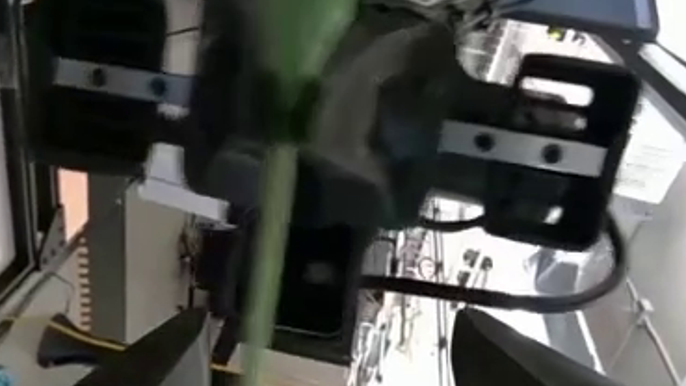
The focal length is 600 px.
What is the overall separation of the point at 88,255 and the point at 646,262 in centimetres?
307.2

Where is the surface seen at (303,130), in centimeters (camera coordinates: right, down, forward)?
(-0.8, -1.1, 11.4)

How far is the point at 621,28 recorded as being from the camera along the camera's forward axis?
79.6 centimetres

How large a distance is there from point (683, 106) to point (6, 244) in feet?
10.448

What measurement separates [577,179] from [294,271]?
0.097 metres

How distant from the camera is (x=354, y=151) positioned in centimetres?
14.6

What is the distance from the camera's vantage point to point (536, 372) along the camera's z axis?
0.264 feet

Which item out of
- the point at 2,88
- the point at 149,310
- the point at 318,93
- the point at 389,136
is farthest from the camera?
the point at 149,310

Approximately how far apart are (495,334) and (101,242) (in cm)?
331.9

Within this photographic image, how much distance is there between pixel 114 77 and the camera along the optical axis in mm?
192

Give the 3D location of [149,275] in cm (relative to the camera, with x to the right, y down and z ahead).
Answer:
(-134.2, 57.3, 403.7)

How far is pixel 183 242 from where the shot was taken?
4.755 metres

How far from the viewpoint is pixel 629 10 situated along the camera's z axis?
81.2cm

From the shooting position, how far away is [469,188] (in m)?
0.207

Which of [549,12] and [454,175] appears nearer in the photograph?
[454,175]

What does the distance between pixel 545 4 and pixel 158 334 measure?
82.3cm

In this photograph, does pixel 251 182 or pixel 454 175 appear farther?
pixel 454 175

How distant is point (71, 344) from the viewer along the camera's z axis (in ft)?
8.878

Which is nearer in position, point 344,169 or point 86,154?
point 344,169

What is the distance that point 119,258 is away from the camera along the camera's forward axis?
11.232ft

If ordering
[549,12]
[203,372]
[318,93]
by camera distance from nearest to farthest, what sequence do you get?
1. [203,372]
2. [318,93]
3. [549,12]

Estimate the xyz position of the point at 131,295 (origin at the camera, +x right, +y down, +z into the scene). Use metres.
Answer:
(-1.380, 0.670, 3.765)

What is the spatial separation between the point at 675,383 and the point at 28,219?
3.287 meters
